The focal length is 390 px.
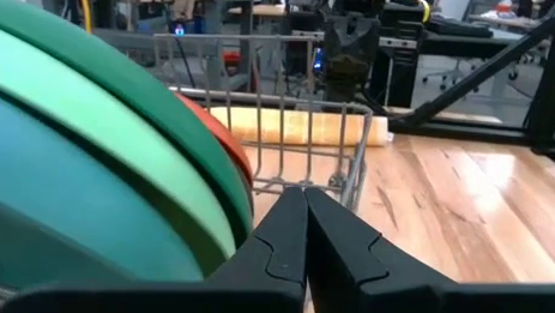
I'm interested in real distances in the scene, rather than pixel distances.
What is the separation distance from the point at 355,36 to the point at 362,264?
0.470 m

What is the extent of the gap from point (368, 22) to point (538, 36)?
14.57 inches

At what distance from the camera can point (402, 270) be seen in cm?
6.2

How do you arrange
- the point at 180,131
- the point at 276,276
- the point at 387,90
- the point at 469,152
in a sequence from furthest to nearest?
the point at 387,90
the point at 469,152
the point at 180,131
the point at 276,276

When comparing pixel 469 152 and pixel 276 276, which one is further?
pixel 469 152

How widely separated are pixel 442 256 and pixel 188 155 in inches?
13.15

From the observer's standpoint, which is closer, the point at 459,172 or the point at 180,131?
the point at 180,131

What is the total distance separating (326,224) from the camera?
0.081m

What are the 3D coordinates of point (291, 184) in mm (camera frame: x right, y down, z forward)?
(17, 33, 472)

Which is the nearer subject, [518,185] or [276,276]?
[276,276]

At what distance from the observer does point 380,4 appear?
20.70 inches

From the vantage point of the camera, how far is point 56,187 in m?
0.102

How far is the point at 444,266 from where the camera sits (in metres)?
0.385

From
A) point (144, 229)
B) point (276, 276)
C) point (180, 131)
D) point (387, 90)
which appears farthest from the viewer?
point (387, 90)

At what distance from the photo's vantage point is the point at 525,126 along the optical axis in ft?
2.422

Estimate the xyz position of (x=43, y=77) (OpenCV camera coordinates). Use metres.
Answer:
(-0.073, -0.025, 0.118)

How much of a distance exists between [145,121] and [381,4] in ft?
1.547

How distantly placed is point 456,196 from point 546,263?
0.455 ft

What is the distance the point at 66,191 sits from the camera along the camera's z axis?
104 mm

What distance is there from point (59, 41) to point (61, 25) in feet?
0.047

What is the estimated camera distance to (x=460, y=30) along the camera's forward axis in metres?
1.293

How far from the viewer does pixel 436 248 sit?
1.348 feet

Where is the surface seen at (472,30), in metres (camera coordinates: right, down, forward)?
(0.656, -0.423, 1.285)
